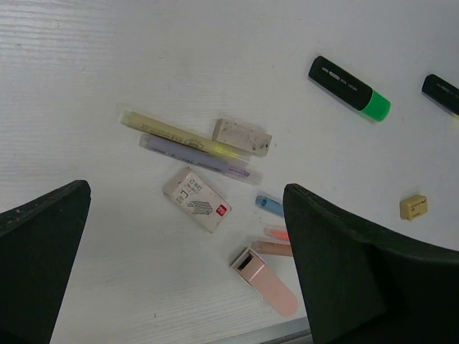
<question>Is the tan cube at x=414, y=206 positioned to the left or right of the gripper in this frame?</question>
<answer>Right.</answer>
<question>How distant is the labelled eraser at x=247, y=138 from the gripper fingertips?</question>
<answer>149 mm.</answer>
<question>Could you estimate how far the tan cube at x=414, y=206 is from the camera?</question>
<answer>384 mm.</answer>
